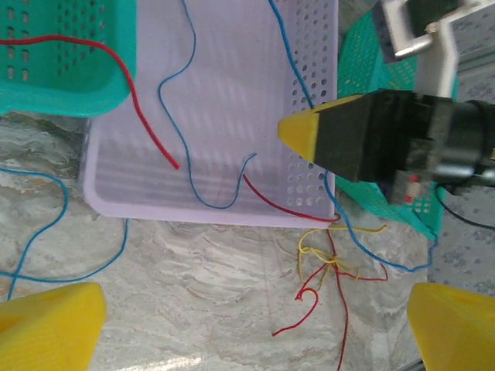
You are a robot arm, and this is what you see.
- Moving forward 60 centimeters along where it's aimed, does the hand stay short of the white basket at column 227, row 103? Format: JSON
- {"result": false}
- If I'm the end effector, what's the offset to the teal basket at column 66, row 79 from my fingertips (centimeters)? Format: JSON Positive means right and up and forward.
- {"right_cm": -14.0, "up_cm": 4.7, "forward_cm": 16.5}
- What's the left-right separation from the fingertips to the white basket at column 227, row 103 (centimeters)? Format: JSON Count right as positive.
- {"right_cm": -3.2}
